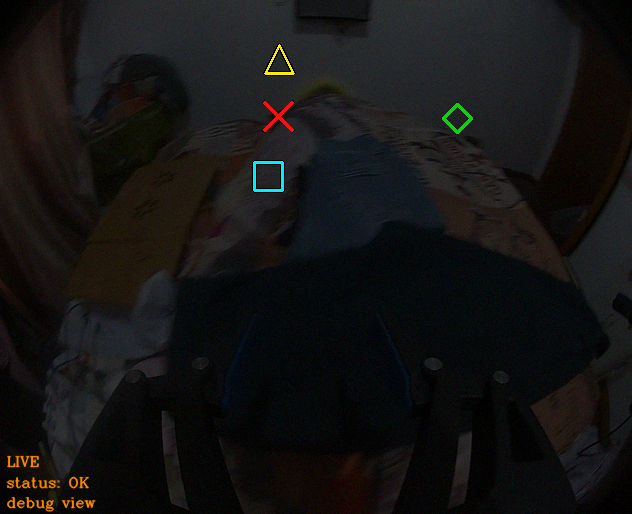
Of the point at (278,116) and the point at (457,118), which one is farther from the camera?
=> The point at (457,118)
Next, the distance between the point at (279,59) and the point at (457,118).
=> 1.27 m
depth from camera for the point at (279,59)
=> 1.05 m
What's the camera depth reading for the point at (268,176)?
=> 0.54 m
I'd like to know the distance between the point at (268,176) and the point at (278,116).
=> 0.31 m
